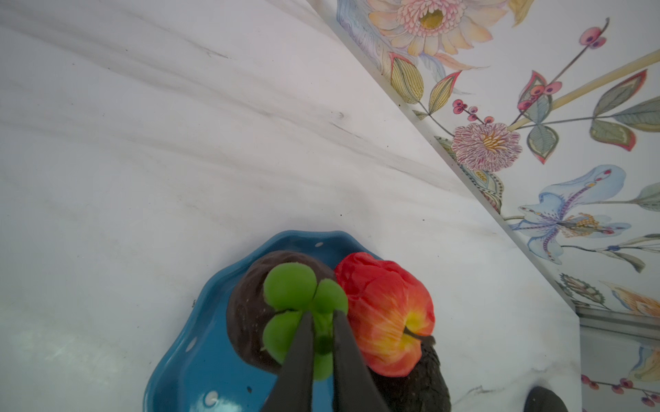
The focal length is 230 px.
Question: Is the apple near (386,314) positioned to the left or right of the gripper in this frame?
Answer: right

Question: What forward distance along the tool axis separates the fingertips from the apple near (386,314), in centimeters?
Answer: approximately 2.9 centimetres

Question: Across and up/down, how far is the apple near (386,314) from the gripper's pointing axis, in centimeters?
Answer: right 3.6 centimetres, then down 2.8 centimetres

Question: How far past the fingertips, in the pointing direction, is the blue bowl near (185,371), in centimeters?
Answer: approximately 1.0 centimetres

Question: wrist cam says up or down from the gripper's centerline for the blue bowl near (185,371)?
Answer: down

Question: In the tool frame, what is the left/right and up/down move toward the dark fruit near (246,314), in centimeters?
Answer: left 3.3 centimetres, then up 0.0 centimetres

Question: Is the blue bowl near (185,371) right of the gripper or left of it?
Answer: left

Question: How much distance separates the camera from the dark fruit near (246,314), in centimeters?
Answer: approximately 10.0 centimetres

